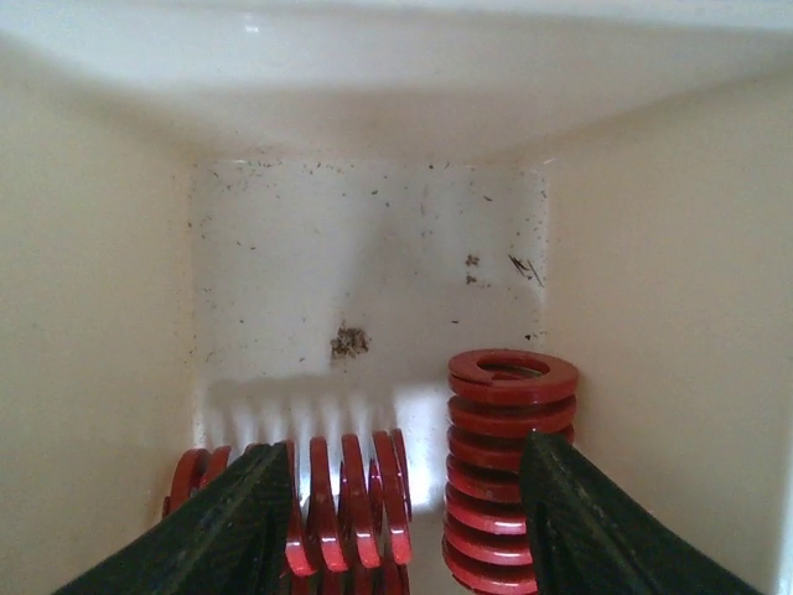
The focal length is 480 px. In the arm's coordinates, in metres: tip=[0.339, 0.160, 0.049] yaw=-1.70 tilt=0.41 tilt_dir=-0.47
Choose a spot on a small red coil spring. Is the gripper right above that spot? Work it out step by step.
Small red coil spring: at (335, 542)
Going straight down, the gripper lands at: (382, 411)
Gap right in the image ≈ -0.013 m
Gap up in the image ≈ -0.021 m
Image right, in the arm's axes = (cos(yaw), sin(yaw)) = (cos(-1.70), sin(-1.70)) = (-0.129, -0.992)
Image up, in the arm's axes = (-sin(yaw), cos(yaw)) = (0.992, -0.129)
Move = gap right × image right + gap up × image up = -0.013 × (-0.129, -0.992) + (-0.021) × (0.992, -0.129) = (-0.019, 0.016) m
Goal = tip + move = (0.339, 0.160) + (-0.019, 0.016) = (0.320, 0.176) m
Length of the move = √((-0.019)² + 0.016²) = 0.025 m
Lined up (within 0.02 m)? 0.025 ≥ 0.02, so no
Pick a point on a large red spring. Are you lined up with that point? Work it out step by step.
Large red spring: at (511, 393)
Going straight down, the gripper lands at: (382, 411)
Gap right in the image ≈ 0.027 m
Gap up in the image ≈ 0.010 m
Image right, in the arm's axes = (cos(yaw), sin(yaw)) = (cos(-1.70), sin(-1.70)) = (-0.129, -0.992)
Image up, in the arm's axes = (-sin(yaw), cos(yaw)) = (0.992, -0.129)
Move = gap right × image right + gap up × image up = 0.027 × (-0.129, -0.992) + 0.010 × (0.992, -0.129) = (0.006, -0.028) m
Goal = tip + move = (0.339, 0.160) + (0.006, -0.028) = (0.345, 0.132) m
Length of the move = √(0.006² + (-0.028)²) = 0.029 m
Lined up (within 0.02 m)? 0.029 ≥ 0.02, so no
